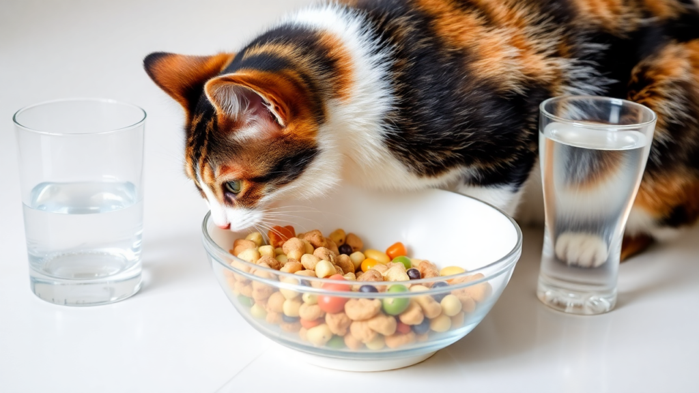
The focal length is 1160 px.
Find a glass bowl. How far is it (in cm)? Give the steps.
Pixel: (350, 307)
Endpoints: (230, 299), (518, 256)
Size in the image = sqrt((518 - 230)^2 + (299 - 256)^2) = 291 px
True size ≈ 15.4 cm
Depth = focal length * true size / size in the image = 1160 * 15.4 / 291 = 61.4 cm
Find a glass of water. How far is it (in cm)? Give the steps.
Pixel: (587, 194)
Endpoints: (573, 312), (600, 98)
Size in the image = sqrt((600 - 573)^2 + (312 - 98)^2) = 216 px
True size ≈ 12.7 cm
Depth = focal length * true size / size in the image = 1160 * 12.7 / 216 = 68.2 cm
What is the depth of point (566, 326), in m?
0.688
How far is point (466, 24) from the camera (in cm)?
71.3
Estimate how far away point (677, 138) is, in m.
0.736
